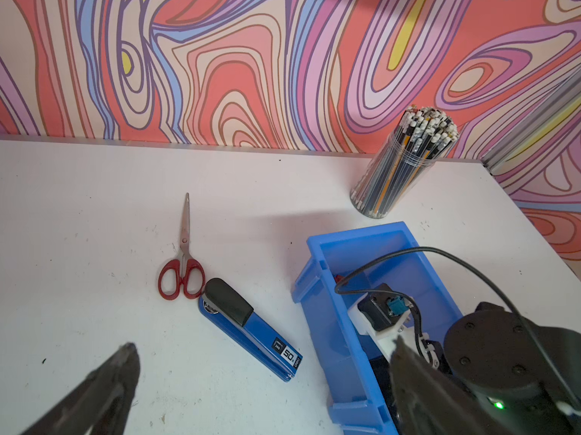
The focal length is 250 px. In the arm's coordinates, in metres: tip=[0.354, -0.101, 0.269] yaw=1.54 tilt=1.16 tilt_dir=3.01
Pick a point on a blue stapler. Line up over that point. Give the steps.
Blue stapler: pixel (225, 308)
Where the gripper would land: (211, 408)
Gap right in the picture ~ 0.002 m
Gap up in the picture ~ 0.087 m
Picture right, in the arm's axes = (cos(yaw), sin(yaw)) = (cos(1.54), sin(1.54)) = (0.031, 1.000)
Picture up, in the arm's axes = (-sin(yaw), cos(yaw)) = (-1.000, 0.031)
Move = gap right * picture right + gap up * picture up = 0.002 * (0.031, 1.000) + 0.087 * (-1.000, 0.031) = (-0.087, 0.005) m
Goal = tip + move = (0.354, -0.101) + (-0.087, 0.005) = (0.267, -0.096) m
Length of the move = sqrt((-0.087)**2 + 0.005**2) = 0.087 m
Lined up already (within 0.02 m)? 0.087 >= 0.02, so no
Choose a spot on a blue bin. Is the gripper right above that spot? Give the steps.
Blue bin: pixel (341, 251)
Where the gripper would land: (211, 408)
Gap right in the picture ~ 0.153 m
Gap up in the picture ~ 0.164 m
Picture right, in the arm's axes = (cos(yaw), sin(yaw)) = (cos(1.54), sin(1.54)) = (0.031, 1.000)
Picture up, in the arm's axes = (-sin(yaw), cos(yaw)) = (-1.000, 0.031)
Move = gap right * picture right + gap up * picture up = 0.153 * (0.031, 1.000) + 0.164 * (-1.000, 0.031) = (-0.159, 0.158) m
Goal = tip + move = (0.354, -0.101) + (-0.159, 0.158) = (0.195, 0.057) m
Length of the move = sqrt((-0.159)**2 + 0.158**2) = 0.224 m
Lined up (within 0.02 m)? 0.224 >= 0.02, so no
